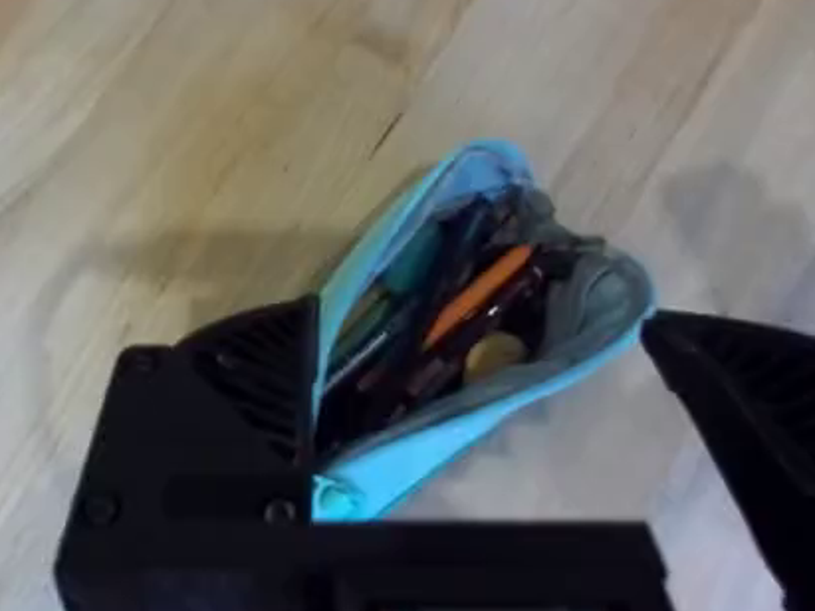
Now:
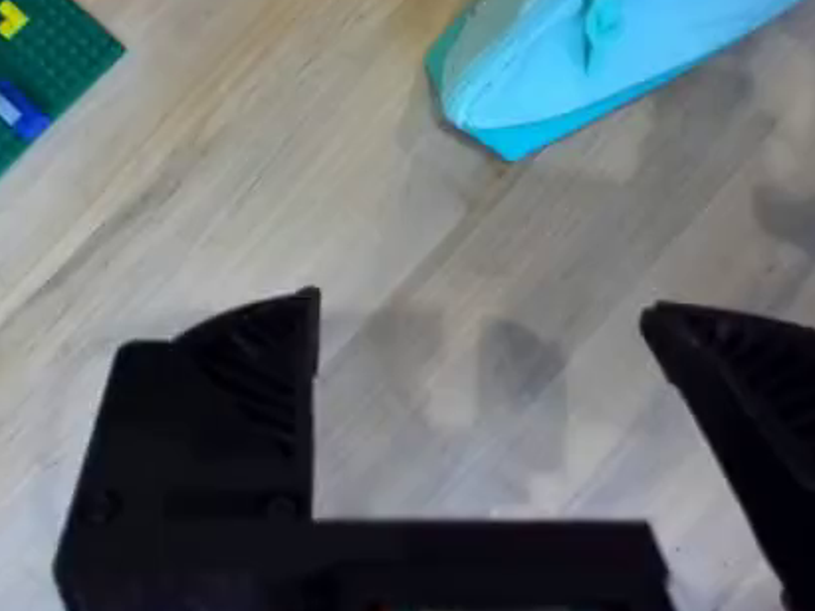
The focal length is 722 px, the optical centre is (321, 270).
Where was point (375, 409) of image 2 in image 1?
out of view
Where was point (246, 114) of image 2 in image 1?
[14, 571]
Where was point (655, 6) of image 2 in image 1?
[414, 464]
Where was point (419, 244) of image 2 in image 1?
out of view
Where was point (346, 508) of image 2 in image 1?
out of view
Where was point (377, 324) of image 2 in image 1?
out of view
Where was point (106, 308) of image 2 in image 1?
out of view
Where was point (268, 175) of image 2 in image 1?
out of view
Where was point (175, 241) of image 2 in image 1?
out of view
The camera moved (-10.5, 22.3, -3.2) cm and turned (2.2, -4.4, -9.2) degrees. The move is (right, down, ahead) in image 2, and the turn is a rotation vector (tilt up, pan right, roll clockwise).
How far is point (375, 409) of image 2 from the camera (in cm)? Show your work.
Same point in image 1: out of view, so can't triangulate
Depth by eye ≈ 37.0 cm
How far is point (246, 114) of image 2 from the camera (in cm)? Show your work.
Same point in image 1: (14, 571)
Lens distortion: small
With the camera's turn undone = (14, 571) rotated by (-2.2, 4.4, 9.2) degrees = (28, 546)
Parallax in y = 546 − 114 = 432 px
Pixels from centre = 546 − 270 = 276 px
Depth = (focal length × move down − pixels from centre × move ahead) ÷ parallax = (722 × 22.3 − 276 × (-3.2)) ÷ 432 = (16100.6 − (-883.2)) ÷ 432 = 16983.8 ÷ 432 = 39.3 cm
